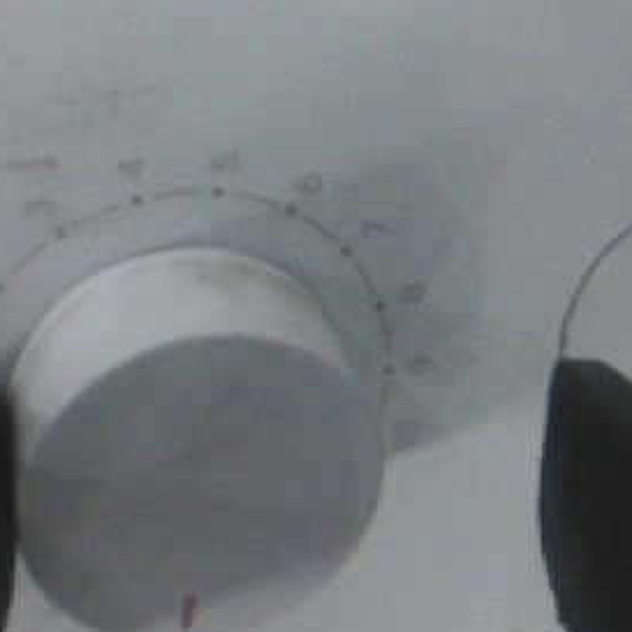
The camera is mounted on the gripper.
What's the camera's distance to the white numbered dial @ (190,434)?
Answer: 0.109 metres
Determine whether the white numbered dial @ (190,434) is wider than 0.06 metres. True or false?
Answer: False
